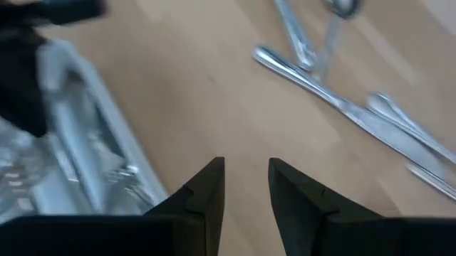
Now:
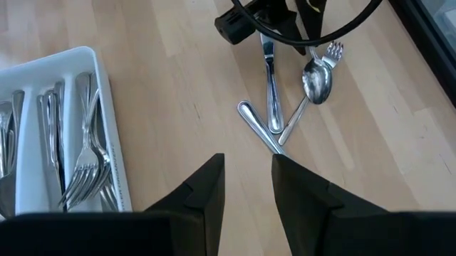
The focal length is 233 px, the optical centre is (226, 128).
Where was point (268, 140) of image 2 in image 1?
[302, 81]
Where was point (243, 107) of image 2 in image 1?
[260, 53]
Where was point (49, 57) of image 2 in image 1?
hidden
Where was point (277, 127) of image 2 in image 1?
[310, 63]
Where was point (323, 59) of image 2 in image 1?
out of view
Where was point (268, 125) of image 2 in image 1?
[297, 64]
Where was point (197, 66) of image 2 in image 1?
[191, 23]
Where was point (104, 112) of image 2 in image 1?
[105, 110]
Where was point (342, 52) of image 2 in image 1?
out of view
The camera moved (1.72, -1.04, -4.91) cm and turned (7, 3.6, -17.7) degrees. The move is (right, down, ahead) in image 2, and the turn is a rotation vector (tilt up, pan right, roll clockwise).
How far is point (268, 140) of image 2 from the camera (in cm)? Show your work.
Same point in image 1: (302, 81)
Lens distortion: small
Without the rotation = (302, 81) rotated by (-7, -3.6, 17.7) degrees = (292, 132)
Disparity in x = 292 − 268 = 24 px
Pixels from centre = 292 − 226 = 66 px
Depth = (focal length × move right − pixels from centre × move ahead) / disparity = (233 × 1.72 − 66 × (-4.91)) / 24 = (400.76 − (-324.06)) / 24 = 724.82 / 24 = 30.2 cm
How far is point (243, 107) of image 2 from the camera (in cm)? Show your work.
Same point in image 1: (260, 53)
Lens distortion: small
Without the rotation = (260, 53) rotated by (-7, -3.6, 17.7) degrees = (261, 95)
Disparity in x = 261 − 243 = 18 px
Pixels from centre = 261 − 226 = 35 px
Depth = (focal length × move right − pixels from centre × move ahead) / disparity = (233 × 1.72 − 35 × (-4.91)) / 18 = (400.76 − (-171.85)) / 18 = 572.61 / 18 = 31.8 cm
